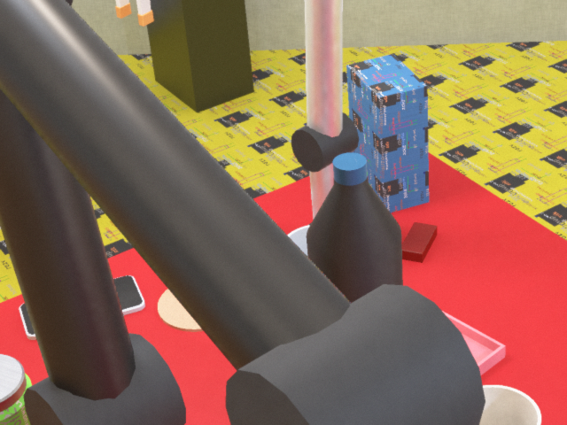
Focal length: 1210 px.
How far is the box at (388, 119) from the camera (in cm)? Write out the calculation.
Actual span ≈ 19.8 cm
Edge pixels: (385, 56), (394, 211)
Apparent span = √((394 - 385)² + (211 - 56)²) = 155 px
Distance = focal length × actual span / apparent span = 1210 × 19.8 / 155 = 154.6 cm
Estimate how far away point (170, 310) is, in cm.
141.2
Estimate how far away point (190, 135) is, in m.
0.750
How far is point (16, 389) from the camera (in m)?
1.148
